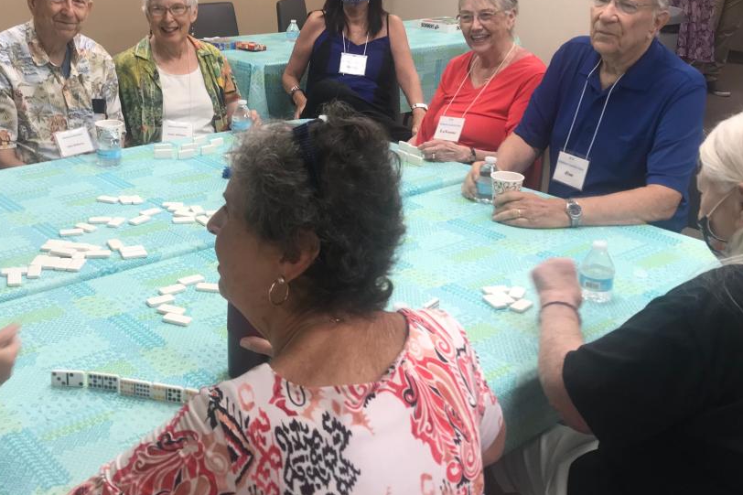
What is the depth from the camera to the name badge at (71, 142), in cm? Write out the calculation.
Opposite edges: (56, 145), (91, 138)
Physical size across the line of sight: about 12.0 cm
Size in the image = sqrt((91 - 56)^2 + (145 - 138)^2) = 36 px
Focal length: about 840 px
Distance from the camera = focal length * physical size / size in the image = 840 * 12.0 / 36 = 280.0 cm
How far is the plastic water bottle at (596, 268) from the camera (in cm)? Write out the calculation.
Opposite edges: (593, 241), (605, 303)
Physical size across the line of sight: about 13.7 cm
Size in the image = sqrt((605 - 593)^2 + (303 - 241)^2) = 63 px
Distance from the camera = focal length * physical size / size in the image = 840 * 13.7 / 63 = 182.7 cm
